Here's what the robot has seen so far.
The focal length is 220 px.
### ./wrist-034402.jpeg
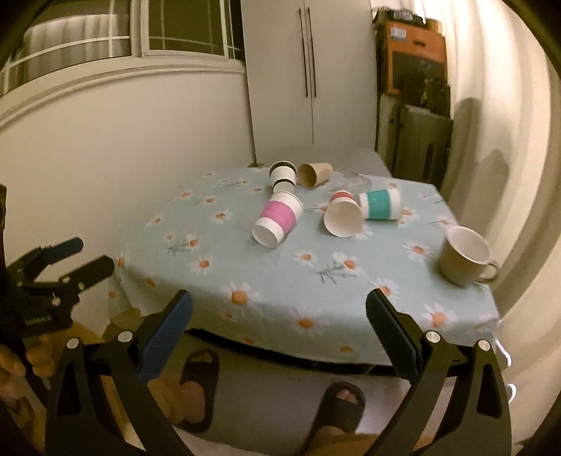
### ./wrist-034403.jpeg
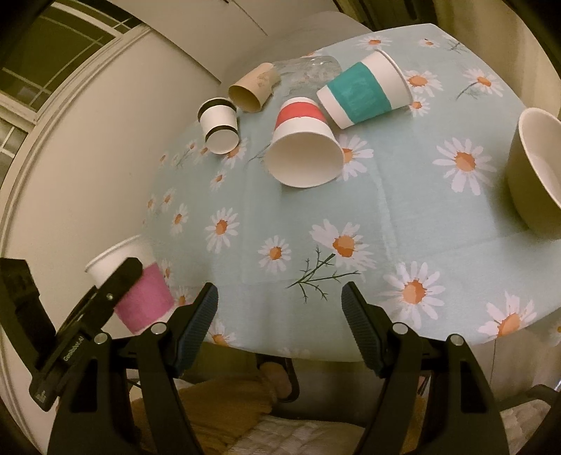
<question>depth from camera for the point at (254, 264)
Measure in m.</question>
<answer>~0.238 meters.</answer>
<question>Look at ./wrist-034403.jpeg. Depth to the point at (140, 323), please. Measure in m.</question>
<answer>~0.141 meters.</answer>
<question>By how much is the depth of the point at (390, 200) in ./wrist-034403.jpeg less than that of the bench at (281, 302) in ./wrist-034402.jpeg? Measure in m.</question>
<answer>0.120 meters.</answer>
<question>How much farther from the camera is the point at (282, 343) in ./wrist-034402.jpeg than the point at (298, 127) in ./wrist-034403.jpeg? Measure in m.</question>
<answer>0.165 meters.</answer>
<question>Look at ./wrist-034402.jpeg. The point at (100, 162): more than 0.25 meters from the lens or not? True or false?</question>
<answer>True.</answer>
